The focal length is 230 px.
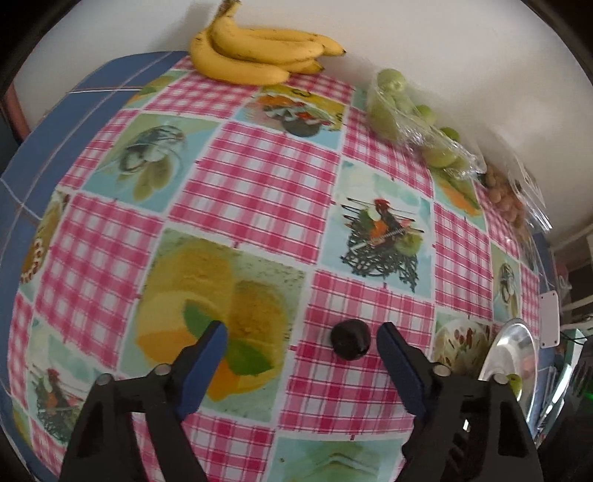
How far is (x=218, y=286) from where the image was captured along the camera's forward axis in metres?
0.148

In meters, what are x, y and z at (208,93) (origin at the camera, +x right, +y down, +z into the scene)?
(-0.112, -0.203, 0.205)

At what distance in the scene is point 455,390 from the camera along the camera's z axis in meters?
0.058

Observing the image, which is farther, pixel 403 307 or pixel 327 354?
pixel 403 307

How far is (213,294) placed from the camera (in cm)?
14.5

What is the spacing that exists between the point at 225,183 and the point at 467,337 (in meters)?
0.281

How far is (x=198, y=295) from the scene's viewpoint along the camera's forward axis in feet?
0.467

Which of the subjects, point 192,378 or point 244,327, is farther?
point 244,327

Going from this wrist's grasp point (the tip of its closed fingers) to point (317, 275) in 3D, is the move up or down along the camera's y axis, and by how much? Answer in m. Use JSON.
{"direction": "up", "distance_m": 0.024}

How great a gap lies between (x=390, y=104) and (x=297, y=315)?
0.229 metres

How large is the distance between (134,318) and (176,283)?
0.042 meters

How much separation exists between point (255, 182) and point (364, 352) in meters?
0.155

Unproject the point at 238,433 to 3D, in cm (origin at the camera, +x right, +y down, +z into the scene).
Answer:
(-4.2, 11.7, 11.8)

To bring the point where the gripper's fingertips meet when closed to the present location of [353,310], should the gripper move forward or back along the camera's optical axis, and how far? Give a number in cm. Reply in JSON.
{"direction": "forward", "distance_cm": 3.6}

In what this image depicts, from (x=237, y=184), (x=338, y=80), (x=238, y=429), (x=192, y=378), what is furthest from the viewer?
(x=338, y=80)

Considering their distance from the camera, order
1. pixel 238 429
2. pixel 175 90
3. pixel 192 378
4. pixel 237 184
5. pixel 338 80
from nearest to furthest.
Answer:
pixel 192 378, pixel 238 429, pixel 237 184, pixel 175 90, pixel 338 80

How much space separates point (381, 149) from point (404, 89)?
0.363 ft

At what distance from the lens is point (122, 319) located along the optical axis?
12.2cm

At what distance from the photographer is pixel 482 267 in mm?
223

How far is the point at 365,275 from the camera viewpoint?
6.97 inches

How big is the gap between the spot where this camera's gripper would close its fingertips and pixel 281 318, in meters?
0.025

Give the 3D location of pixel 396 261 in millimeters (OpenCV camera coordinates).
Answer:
(85, 1, 190)

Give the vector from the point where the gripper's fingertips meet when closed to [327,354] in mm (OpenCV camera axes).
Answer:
(19, 32, 21)

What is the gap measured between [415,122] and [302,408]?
0.937 ft

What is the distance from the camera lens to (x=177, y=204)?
0.515 ft

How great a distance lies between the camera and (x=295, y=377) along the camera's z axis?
14.1 cm

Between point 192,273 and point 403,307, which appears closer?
point 192,273
